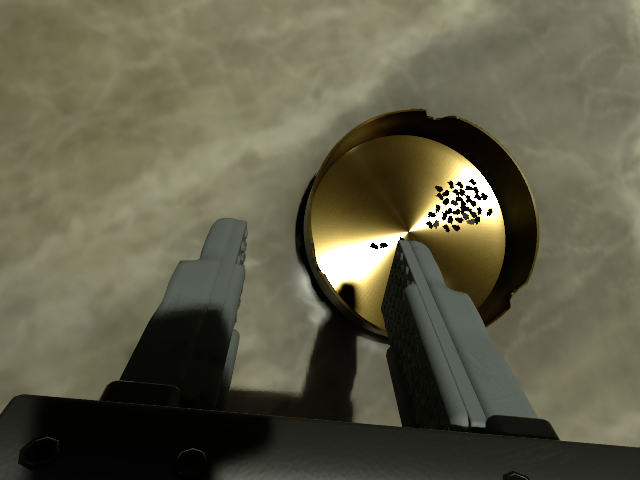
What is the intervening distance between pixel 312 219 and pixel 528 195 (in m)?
0.100

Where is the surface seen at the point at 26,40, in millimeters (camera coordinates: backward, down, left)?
(-218, -96, 141)

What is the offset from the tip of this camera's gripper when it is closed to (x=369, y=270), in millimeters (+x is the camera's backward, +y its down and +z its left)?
(-64, 6, -25)

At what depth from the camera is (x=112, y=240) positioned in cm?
20.7

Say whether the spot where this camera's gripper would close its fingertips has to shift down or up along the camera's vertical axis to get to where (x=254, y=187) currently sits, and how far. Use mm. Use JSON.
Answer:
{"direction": "up", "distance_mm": 34}

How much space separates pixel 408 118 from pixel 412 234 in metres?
0.055

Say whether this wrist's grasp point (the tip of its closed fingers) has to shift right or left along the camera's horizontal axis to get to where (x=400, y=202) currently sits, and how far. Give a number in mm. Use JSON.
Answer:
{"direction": "right", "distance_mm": 41}

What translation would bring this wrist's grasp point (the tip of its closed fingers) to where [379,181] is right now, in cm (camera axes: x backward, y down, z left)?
(-7.2, -3.8, -3.0)

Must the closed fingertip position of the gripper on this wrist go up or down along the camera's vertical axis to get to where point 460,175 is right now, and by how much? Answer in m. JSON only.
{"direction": "up", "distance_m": 0.042}

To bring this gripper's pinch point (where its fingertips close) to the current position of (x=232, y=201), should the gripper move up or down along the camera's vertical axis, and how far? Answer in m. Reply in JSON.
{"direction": "up", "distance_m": 0.027}

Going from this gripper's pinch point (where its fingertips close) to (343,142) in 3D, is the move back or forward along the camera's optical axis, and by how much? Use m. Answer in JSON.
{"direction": "forward", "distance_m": 0.050}

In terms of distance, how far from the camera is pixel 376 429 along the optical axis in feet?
0.214

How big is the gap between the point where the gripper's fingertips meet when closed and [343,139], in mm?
71

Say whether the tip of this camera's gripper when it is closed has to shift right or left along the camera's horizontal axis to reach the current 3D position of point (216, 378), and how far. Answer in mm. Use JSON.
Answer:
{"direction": "left", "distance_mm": 19}

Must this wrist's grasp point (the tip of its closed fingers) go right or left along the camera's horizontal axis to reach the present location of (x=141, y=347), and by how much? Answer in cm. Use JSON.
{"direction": "left", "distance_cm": 3.3}

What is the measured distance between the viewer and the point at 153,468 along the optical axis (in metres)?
0.055

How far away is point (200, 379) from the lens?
0.270ft

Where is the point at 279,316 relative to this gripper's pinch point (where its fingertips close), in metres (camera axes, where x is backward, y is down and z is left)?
(-0.057, 0.027, 0.018)

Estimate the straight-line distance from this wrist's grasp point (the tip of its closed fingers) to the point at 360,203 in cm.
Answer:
7.7

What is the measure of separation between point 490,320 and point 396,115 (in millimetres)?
100
